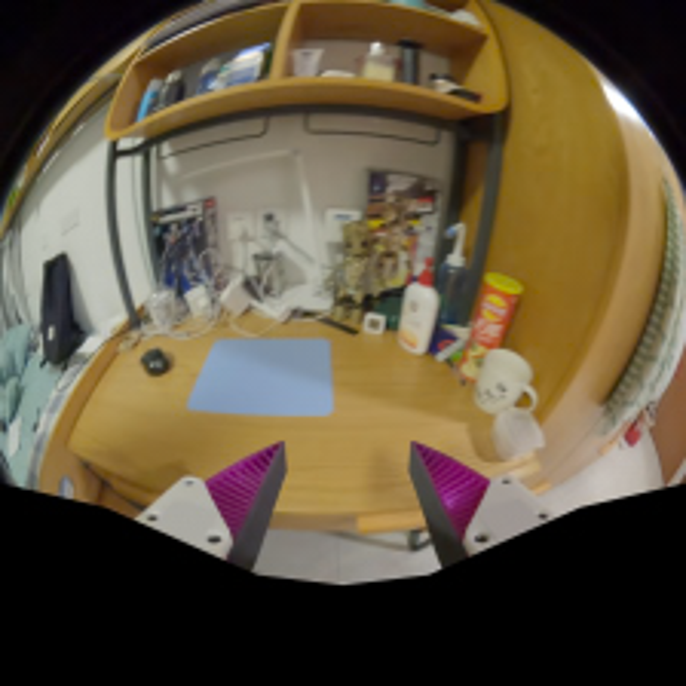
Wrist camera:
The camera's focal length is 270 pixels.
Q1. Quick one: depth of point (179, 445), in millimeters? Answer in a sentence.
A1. Along the camera's viewing axis, point (179, 445) is 342 mm out.

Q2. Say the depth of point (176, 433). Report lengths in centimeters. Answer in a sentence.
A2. Relative to the camera, point (176, 433) sits at a depth of 35.9 cm.

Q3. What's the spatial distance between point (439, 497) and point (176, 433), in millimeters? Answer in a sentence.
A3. Taking depth into account, point (439, 497) and point (176, 433) are 420 mm apart.

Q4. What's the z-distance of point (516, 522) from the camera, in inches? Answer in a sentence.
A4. Point (516, 522) sits 2.4 in from the camera.

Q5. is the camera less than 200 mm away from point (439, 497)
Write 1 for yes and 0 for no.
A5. 1

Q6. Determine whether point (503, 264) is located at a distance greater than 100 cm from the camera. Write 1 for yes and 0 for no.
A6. 0

